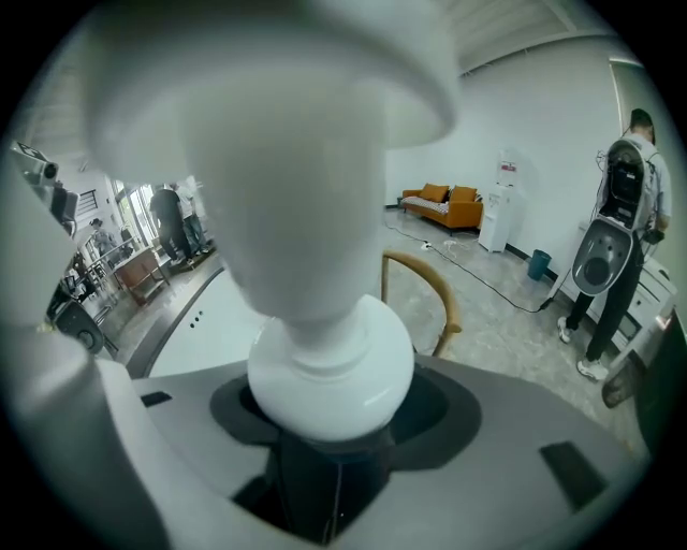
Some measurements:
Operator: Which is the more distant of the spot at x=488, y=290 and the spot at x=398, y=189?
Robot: spot at x=398, y=189
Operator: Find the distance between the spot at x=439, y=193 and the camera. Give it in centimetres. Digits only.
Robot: 258
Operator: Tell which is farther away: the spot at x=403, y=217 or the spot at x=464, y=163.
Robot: spot at x=403, y=217
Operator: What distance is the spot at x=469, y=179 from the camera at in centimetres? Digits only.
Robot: 204
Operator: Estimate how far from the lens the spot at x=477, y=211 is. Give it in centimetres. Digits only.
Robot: 198
